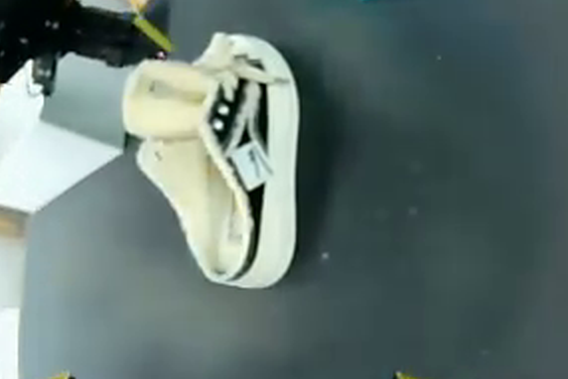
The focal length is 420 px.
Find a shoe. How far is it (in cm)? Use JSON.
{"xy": [215, 122], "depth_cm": 32.2}
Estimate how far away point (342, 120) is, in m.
0.35
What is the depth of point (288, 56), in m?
0.41
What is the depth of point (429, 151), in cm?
28.5
